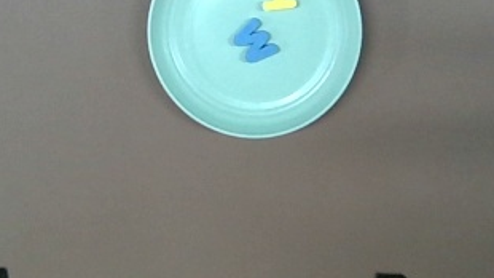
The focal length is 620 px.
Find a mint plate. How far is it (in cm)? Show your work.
Location: (195, 82)
Endpoints: (147, 31), (362, 31)
Size in pixels = 362 - 147 = 215 px
True size: about 20.1 cm
Distance from the camera = focal length * true size / size in pixels = 620 * 20.1 / 215 = 58.0 cm
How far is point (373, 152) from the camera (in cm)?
61.2
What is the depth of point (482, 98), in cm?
59.3
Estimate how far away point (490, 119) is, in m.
0.596
